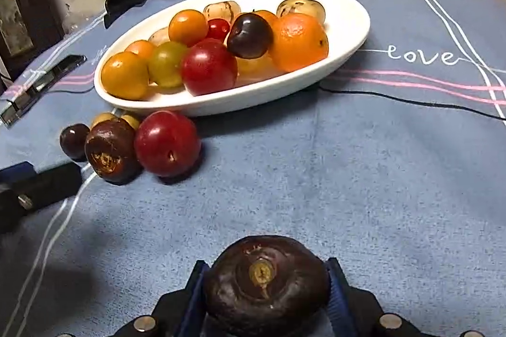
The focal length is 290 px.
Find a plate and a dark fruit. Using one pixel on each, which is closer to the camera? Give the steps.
Plate: at (348, 12), depth ≈ 22.8 cm
Dark fruit: at (267, 294), depth ≈ 9.9 cm
Comparison: 9.9 < 22.8
Closer: dark fruit
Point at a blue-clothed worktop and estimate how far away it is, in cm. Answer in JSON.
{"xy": [391, 178], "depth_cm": 14.5}
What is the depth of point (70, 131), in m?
0.18
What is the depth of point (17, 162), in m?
0.22
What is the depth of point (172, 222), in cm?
15.0
